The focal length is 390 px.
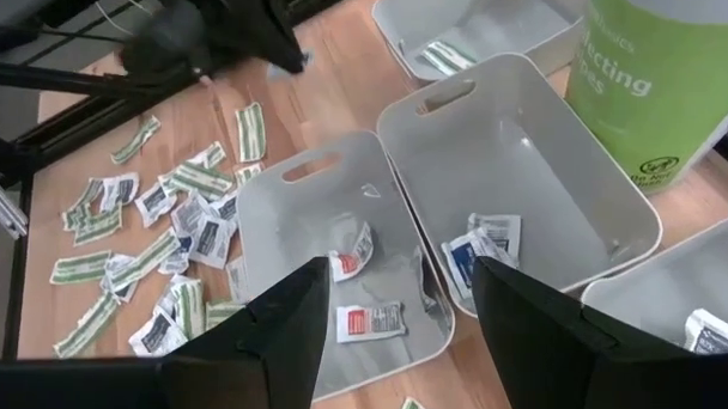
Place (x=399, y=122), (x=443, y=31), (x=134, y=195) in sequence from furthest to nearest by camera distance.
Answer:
(x=134, y=195) > (x=443, y=31) > (x=399, y=122)

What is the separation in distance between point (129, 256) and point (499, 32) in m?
0.50

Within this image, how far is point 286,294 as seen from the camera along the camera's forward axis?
80 millimetres

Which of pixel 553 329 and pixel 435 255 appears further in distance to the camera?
pixel 435 255

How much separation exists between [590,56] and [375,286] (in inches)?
9.46

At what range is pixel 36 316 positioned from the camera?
0.46 meters

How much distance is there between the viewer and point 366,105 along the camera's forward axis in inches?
17.68

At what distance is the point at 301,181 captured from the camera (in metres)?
0.37

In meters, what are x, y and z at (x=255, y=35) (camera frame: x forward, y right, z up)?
(0.275, -0.077, 0.120)

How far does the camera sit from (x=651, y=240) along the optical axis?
9.11 inches

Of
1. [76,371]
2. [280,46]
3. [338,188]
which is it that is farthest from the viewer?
[338,188]

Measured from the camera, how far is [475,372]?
0.983ft

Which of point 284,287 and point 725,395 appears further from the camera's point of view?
point 284,287

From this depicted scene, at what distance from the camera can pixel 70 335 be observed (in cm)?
43.4

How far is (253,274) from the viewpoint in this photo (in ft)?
1.04

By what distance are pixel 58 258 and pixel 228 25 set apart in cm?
41.7

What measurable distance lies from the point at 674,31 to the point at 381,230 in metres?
0.26

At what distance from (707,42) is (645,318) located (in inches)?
7.68

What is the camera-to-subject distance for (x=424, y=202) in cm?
37.3

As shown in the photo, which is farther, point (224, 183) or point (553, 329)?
point (224, 183)

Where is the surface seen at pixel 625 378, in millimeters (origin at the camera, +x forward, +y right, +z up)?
(51, 35, -23)

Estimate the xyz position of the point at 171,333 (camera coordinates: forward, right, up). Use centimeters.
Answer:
(39.2, -19.4, -13.0)

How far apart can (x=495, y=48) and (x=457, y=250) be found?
9.59 inches
